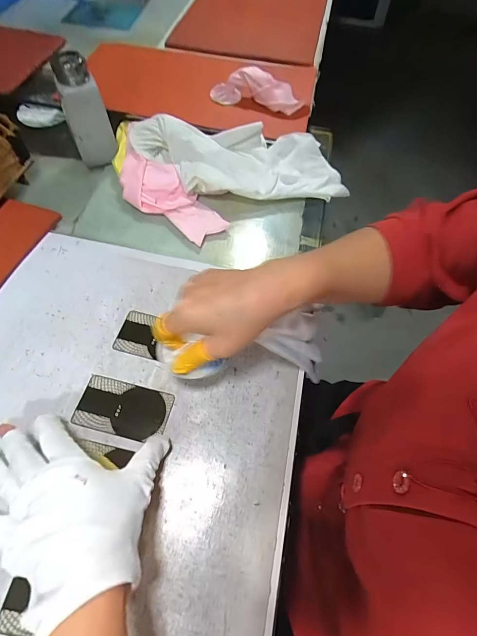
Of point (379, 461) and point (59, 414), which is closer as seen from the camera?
point (379, 461)

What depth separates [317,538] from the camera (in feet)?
1.114

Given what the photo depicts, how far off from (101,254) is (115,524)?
30.2 cm

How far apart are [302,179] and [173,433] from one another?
38.3 cm

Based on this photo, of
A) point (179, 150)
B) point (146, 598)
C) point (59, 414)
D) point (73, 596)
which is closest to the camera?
point (73, 596)

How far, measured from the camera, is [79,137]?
460mm

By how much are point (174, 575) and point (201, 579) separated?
0.069ft

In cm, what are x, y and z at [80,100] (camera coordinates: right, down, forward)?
(-20.1, -27.6, 42.7)

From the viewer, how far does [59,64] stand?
40.5cm

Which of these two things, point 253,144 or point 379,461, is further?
point 253,144

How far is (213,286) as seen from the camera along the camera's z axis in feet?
0.872

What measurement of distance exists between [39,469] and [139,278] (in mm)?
220

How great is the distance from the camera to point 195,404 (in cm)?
32.4

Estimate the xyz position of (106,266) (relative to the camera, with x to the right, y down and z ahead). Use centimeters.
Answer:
(-15.8, -6.2, 40.4)

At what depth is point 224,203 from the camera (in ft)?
1.561

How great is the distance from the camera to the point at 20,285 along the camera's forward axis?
38.6cm

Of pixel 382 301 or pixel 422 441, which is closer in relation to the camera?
pixel 422 441

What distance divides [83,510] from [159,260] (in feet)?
0.910

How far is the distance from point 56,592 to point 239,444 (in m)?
0.162

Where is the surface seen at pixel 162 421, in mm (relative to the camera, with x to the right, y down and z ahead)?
(-71, 97, 316)

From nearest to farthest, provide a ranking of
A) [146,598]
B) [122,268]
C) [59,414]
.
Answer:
[146,598] < [59,414] < [122,268]

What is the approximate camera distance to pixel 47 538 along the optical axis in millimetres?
208

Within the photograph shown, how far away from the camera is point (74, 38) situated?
0.678 meters
